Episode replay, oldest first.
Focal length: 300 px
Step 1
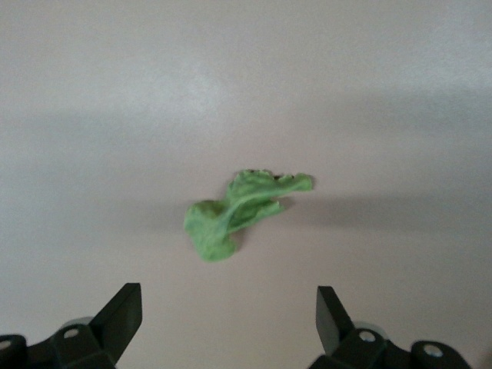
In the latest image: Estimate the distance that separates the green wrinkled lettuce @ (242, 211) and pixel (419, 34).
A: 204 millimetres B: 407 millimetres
A: 204 millimetres
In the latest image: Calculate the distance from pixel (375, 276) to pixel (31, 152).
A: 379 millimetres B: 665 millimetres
A: 379 millimetres
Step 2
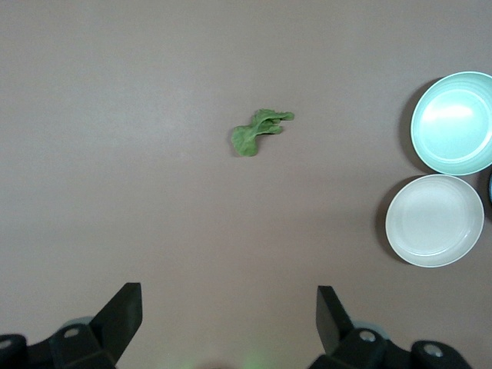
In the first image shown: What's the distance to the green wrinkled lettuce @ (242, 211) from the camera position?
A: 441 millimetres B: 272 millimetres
B: 272 millimetres
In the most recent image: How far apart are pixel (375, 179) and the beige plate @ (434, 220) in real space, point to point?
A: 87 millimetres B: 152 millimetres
B: 152 millimetres
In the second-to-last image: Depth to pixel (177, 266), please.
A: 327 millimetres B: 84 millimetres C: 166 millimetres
A: 327 millimetres
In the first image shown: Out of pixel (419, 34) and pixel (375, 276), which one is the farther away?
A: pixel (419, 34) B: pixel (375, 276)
B: pixel (375, 276)
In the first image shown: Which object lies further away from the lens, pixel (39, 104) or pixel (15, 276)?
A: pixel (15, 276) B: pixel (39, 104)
A: pixel (15, 276)
